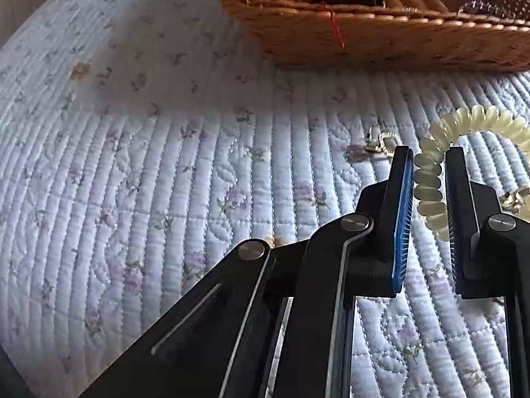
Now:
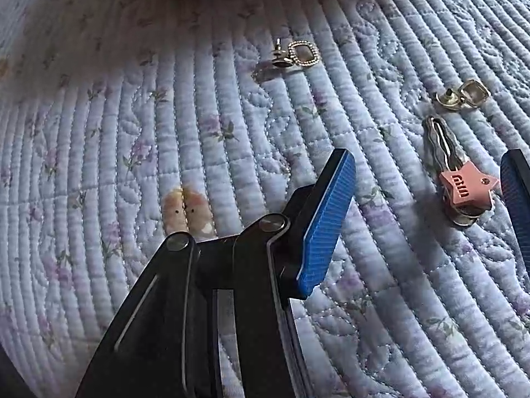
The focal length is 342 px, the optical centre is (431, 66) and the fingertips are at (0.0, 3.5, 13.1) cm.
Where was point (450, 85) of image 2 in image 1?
[508, 188]
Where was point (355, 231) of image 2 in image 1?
[419, 294]
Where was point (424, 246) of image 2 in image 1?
[471, 313]
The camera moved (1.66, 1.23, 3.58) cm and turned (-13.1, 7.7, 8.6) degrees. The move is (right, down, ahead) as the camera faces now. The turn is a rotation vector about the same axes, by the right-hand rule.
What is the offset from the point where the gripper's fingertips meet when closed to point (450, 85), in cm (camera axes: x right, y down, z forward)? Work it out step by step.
Same point in image 1: (508, 188)
Lens distortion: too large to triangulate
Depth by eye ≈ 17.6 cm
Right of the camera = (x - centre x) × depth / focal length = (450 - 431) × 17.6 / 342 = 1.0 cm
Down from the camera = (y - centre y) × depth / focal length = (85 - 66) × 17.6 / 342 = 1.0 cm
Offset = (right, down, depth) - fingertips = (1.0, 1.0, 17.6) - (0.0, 3.5, 13.1) = (1.0, -2.5, 4.5) cm
Would closing now pinch that exact spot? no
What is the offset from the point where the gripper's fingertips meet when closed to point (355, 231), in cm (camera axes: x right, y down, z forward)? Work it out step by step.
Same point in image 1: (419, 294)
Lens distortion: too large to triangulate
Depth by eye ≈ 11.1 cm
Right of the camera ≈ -2.7 cm
Down from the camera ≈ 5.9 cm
Offset = (right, down, depth) - fingertips = (-2.7, 5.9, 11.1) - (0.0, 3.5, 13.1) = (-2.7, 2.4, -2.0) cm
Would closing now pinch that exact spot? no
